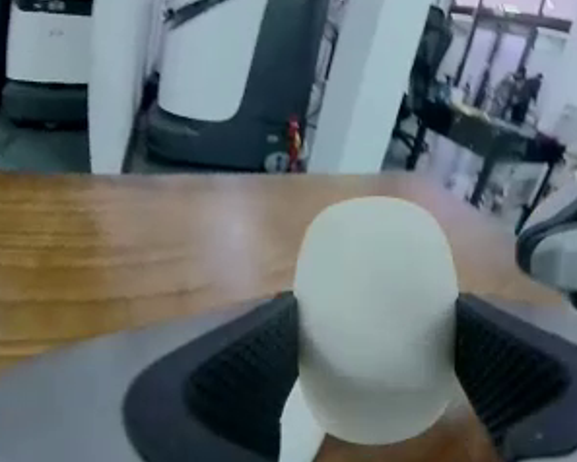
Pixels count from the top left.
**Question:** From this vantage point, how far off is the spot at pixel (263, 22) in centimetres? Answer in JSON.
**Answer:** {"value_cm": 103.5}

**Question:** Compared with the spot at pixel (395, 94), is the spot at pixel (135, 92) closer to the camera? Answer in JSON.
**Answer:** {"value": false}

**Question:** what is the distance from camera to the spot at pixel (305, 107) minus the distance to the spot at pixel (379, 365)
Use centimetres. Answer in JSON.
**Answer:** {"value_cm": 126.2}

**Question:** Tell me the distance between the spot at pixel (379, 365) and the spot at pixel (210, 2). Use centimetres. Answer in JSON.
**Answer:** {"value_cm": 133.1}

**Question:** How far away does the spot at pixel (210, 2) sit from the point where this was shot in centimetres? Answer in JSON.
**Answer:** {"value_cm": 97.3}

